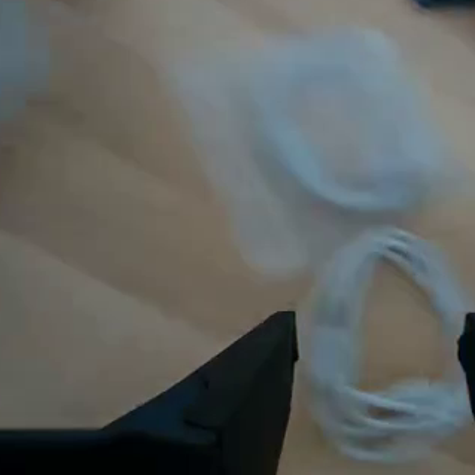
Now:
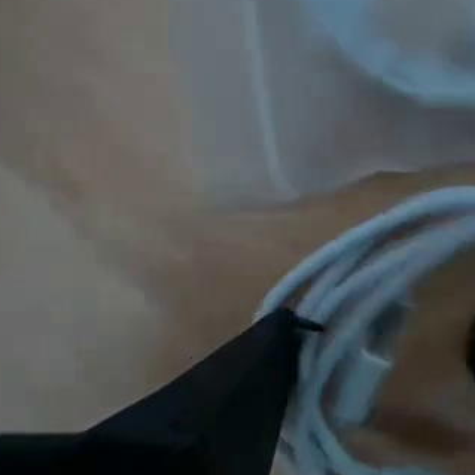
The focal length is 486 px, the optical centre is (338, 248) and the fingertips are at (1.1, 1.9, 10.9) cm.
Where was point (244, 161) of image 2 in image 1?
[272, 250]
